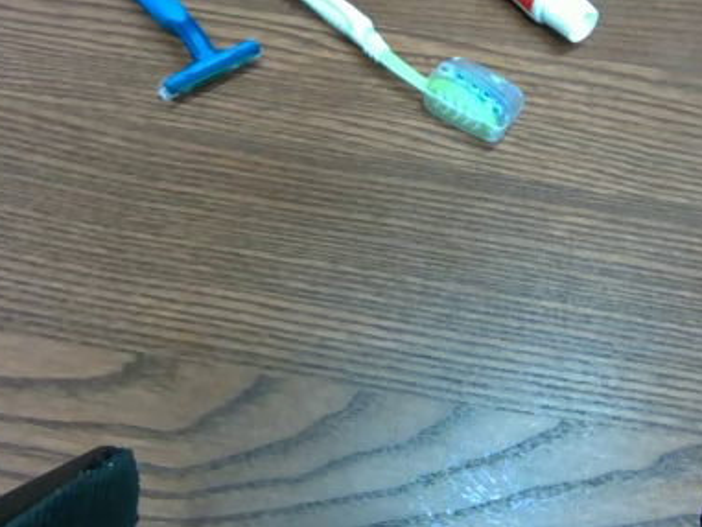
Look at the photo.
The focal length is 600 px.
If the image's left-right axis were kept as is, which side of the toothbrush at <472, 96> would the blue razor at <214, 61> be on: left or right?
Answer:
left
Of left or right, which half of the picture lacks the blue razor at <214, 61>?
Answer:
right
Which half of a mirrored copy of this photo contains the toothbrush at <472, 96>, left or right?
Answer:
left
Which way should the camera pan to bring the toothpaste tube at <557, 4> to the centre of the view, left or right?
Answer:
right
